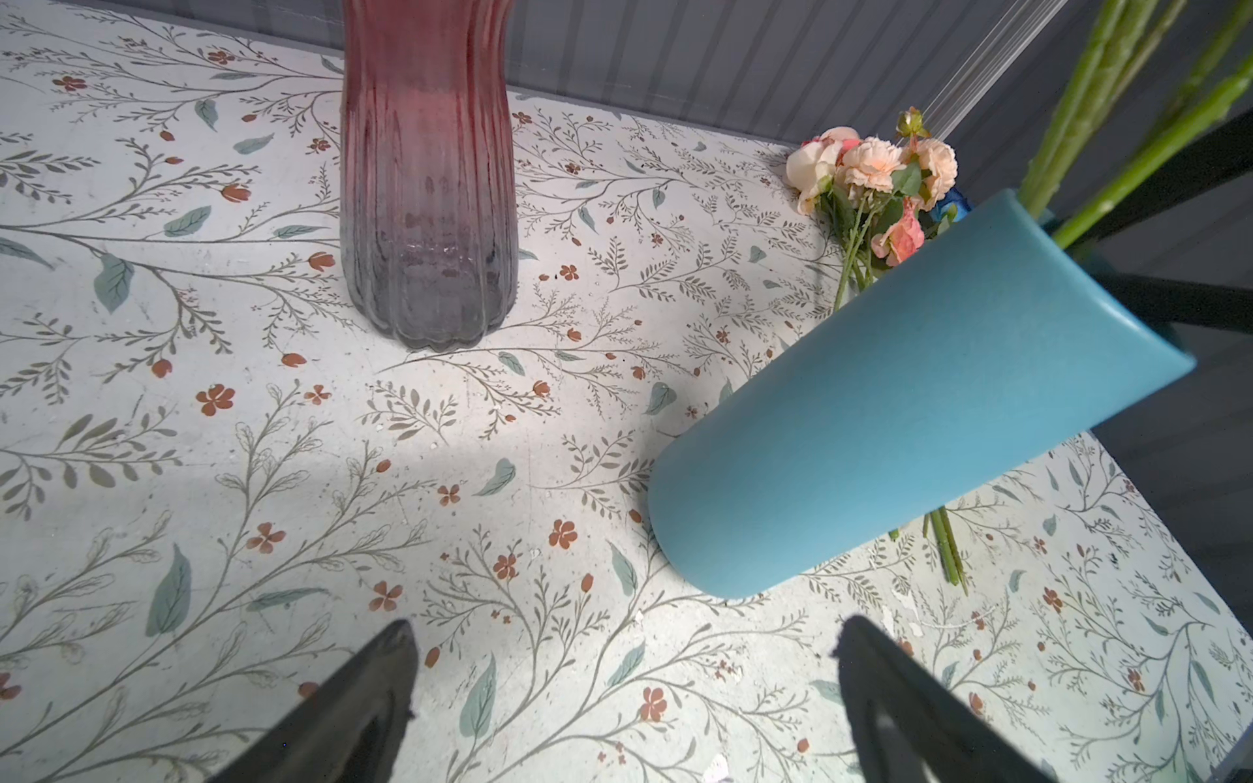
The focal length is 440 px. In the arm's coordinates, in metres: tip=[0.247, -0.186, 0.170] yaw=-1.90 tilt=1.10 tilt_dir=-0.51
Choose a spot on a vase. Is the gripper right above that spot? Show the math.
Vase: pixel (428, 224)
Going straight down, the gripper lands at: (523, 680)
Gap right in the image ≈ -0.082 m
Gap up in the image ≈ 0.172 m
Image right, in the arm's axes = (cos(yaw), sin(yaw)) = (cos(-1.90), sin(-1.90)) = (-0.323, -0.946)
Image up, in the arm's axes = (-sin(yaw), cos(yaw)) = (0.946, -0.323)
Move = gap right × image right + gap up × image up = -0.082 × (-0.323, -0.946) + 0.172 × (0.946, -0.323) = (0.189, 0.022) m
Target = tip + move = (0.247, -0.186) + (0.189, 0.022) = (0.436, -0.164) m
Length of the move = √(0.189² + 0.022²) = 0.190 m
Lined up (within 0.02 m)? 0.190 ≥ 0.02, so no
